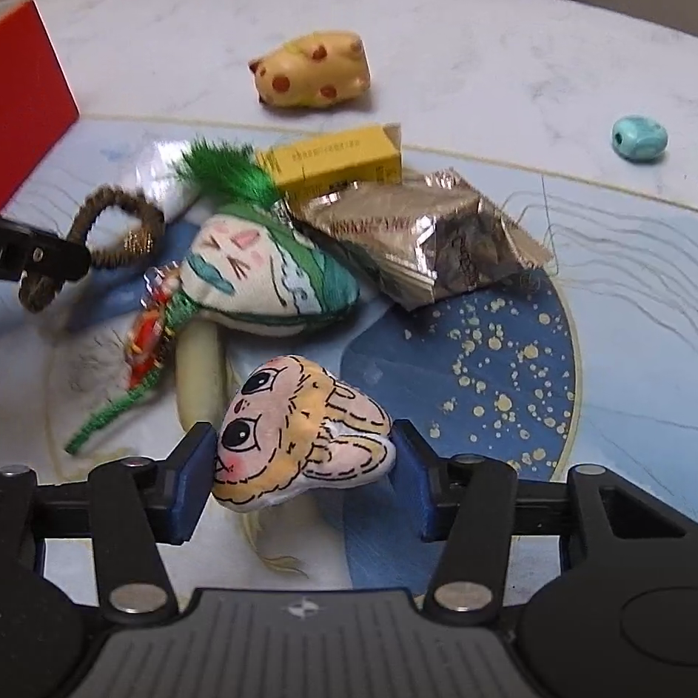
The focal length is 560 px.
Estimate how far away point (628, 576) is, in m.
0.05
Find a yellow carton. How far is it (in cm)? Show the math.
Location: (337, 161)
Endpoints: (273, 180), (400, 147)
Size in pixels = √((400 − 273)² + (180 − 147)²) = 131 px
Real size ≈ 6.6 cm
Distance = focal length × real size ÷ size in pixels = 560 × 6.6 ÷ 131 = 28.2 cm
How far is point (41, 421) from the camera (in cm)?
23.0
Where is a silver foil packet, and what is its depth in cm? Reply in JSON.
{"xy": [419, 239], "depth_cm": 21.4}
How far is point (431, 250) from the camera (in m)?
0.21
